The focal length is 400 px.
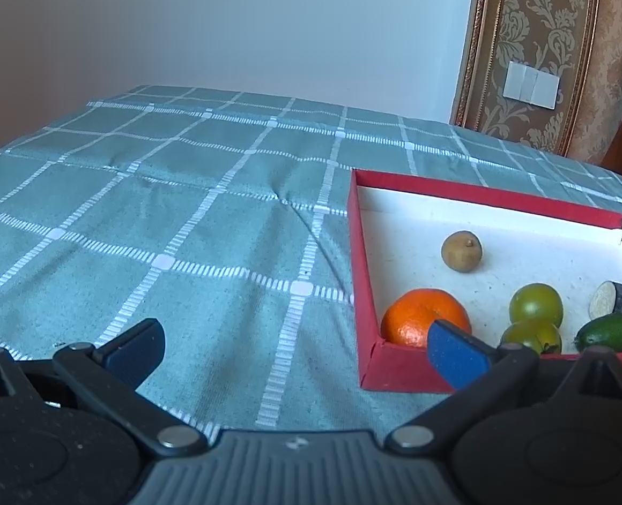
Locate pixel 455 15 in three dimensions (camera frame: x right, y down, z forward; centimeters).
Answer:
(32.9, -52.1, 73.4)

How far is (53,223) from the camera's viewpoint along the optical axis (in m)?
0.26

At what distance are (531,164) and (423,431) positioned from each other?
60.4 centimetres

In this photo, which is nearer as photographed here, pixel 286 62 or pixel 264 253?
pixel 264 253

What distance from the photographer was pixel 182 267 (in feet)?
0.79

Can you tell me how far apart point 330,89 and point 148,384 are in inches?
31.29

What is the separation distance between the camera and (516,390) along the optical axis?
0.08m

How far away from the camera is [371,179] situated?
32.0 centimetres

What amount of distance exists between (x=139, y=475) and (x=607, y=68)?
1355 millimetres

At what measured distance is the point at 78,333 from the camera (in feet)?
0.60

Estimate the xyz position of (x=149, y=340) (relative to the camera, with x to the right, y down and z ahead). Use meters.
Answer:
(-0.051, 0.028, 0.118)

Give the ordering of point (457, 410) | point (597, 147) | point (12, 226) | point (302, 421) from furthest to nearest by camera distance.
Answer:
point (597, 147), point (12, 226), point (302, 421), point (457, 410)

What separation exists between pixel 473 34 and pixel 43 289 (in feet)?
2.89

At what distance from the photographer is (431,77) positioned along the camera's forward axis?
2.687 ft

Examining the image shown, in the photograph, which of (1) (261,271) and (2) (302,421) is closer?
(2) (302,421)

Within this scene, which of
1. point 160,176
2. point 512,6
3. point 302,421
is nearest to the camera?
point 302,421

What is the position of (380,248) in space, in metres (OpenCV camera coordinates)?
(0.050, -0.003, 0.285)

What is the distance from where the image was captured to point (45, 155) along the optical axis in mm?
349

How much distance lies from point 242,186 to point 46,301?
19.7cm

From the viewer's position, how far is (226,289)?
0.743 feet

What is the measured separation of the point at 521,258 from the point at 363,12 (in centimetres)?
68.1

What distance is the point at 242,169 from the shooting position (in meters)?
0.37

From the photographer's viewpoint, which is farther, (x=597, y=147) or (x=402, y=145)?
(x=597, y=147)
